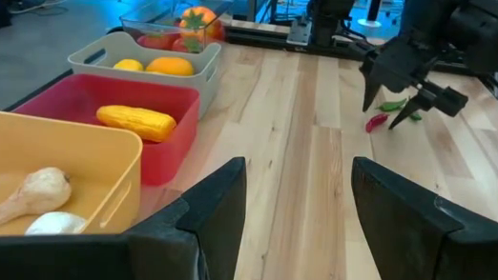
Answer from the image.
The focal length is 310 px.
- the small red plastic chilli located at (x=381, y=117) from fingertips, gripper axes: right: 17 cm, down: 11 cm and forward: 37 cm
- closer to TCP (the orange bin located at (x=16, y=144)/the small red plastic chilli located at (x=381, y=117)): the orange bin
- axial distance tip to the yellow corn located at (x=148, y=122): 27 cm
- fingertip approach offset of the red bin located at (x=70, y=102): 30 cm
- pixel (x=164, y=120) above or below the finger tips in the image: above
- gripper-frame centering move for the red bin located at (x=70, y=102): left: 28 cm and down: 7 cm
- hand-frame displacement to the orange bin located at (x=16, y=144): left: 28 cm, down: 8 cm and forward: 20 cm
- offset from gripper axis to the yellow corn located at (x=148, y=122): left: 17 cm and down: 8 cm
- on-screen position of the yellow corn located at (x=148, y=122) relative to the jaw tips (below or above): above
